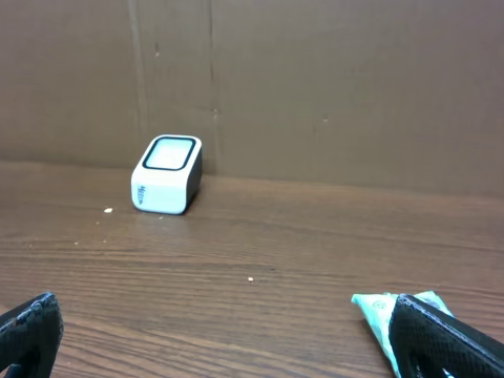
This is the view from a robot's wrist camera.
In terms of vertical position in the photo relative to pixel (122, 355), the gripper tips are further up.
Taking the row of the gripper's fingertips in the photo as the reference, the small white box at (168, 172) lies above it.
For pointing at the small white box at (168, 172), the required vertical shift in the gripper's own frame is down.
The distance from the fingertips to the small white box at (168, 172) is 43.2 cm.
